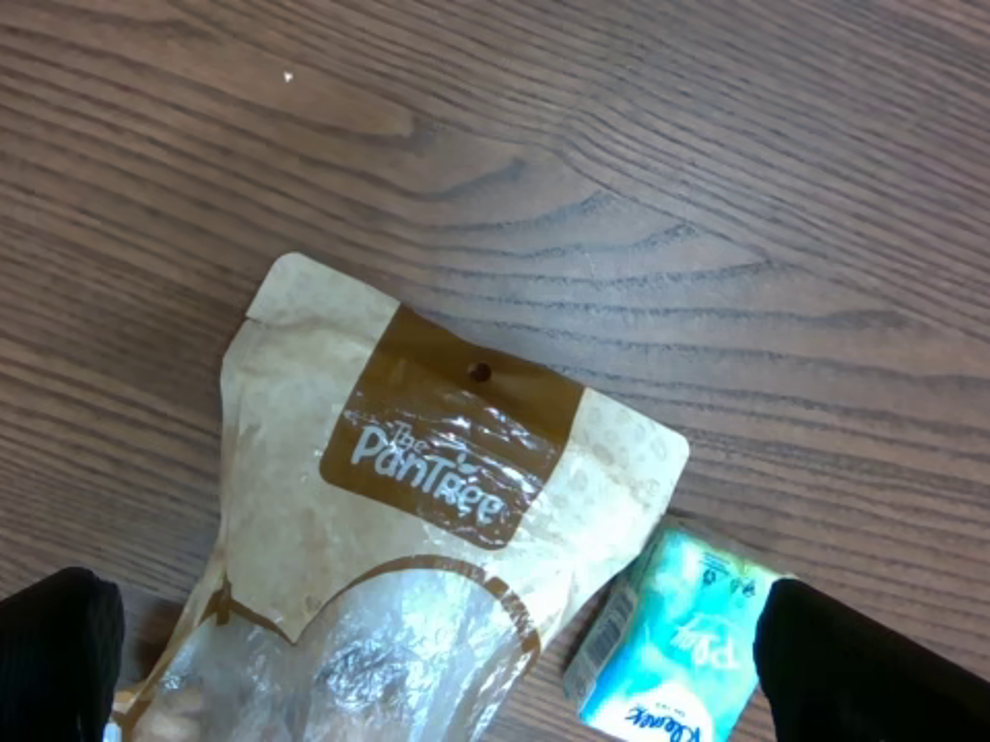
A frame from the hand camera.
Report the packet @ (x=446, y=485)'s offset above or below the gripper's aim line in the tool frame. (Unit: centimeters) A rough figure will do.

6 cm down.

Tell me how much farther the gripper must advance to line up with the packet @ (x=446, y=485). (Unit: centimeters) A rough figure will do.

Roughly 11 cm.

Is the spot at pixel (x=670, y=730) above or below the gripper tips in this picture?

Below.

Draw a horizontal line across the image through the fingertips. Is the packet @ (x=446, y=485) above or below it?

Above.

